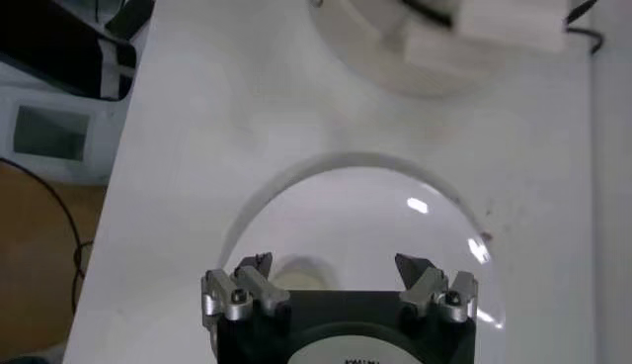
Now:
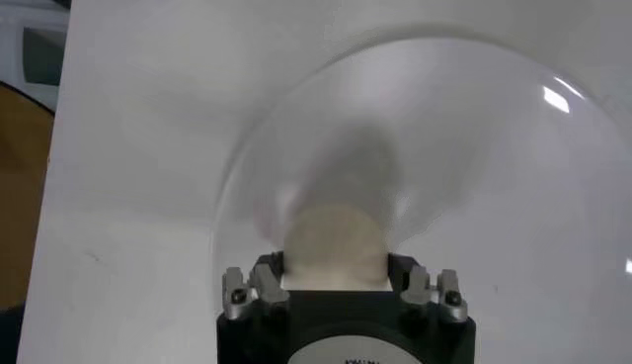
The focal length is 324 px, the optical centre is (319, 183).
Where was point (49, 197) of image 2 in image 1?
[91, 268]
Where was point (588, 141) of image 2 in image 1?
[455, 228]
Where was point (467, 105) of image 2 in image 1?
[382, 205]
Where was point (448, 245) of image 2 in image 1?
hidden
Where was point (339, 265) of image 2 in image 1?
hidden
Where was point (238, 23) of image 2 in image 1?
[235, 149]
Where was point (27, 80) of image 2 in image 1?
[15, 150]
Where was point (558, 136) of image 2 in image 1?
[438, 225]
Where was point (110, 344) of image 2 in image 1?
out of view
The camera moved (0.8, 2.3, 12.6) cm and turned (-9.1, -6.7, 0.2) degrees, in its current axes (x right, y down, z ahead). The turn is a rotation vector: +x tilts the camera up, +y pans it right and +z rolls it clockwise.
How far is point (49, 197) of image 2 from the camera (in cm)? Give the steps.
In image 1: (91, 268)
Lens distortion: small
With the camera's turn undone = (91, 268) rotated by (9.1, 6.7, -0.2) degrees = (149, 211)
Shift in x = 149 - 49 = 100 px
Pixels from centre = 149 - 319 = -170 px
Depth = (focal length * move right - pixels from centre * move ahead) / shift = (324 * 0.8 - (-170) * 12.6) / 100 = (259.2 - (-2142)) / 100 = 2401.2 / 100 = 24.0 cm
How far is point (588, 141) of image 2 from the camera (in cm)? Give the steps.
In image 1: (455, 228)
Lens distortion: small
With the camera's turn undone = (455, 228) rotated by (9.1, 6.7, -0.2) degrees = (501, 177)
Shift in x = 501 - 588 = -87 px
Pixels from centre = 501 - 319 = 182 px
Depth = (focal length * move right - pixels from centre * move ahead) / shift = (324 * 0.8 - 182 * 12.6) / (-87) = (259.2 - 2293.2) / (-87) = -2034 / (-87) = 23.4 cm
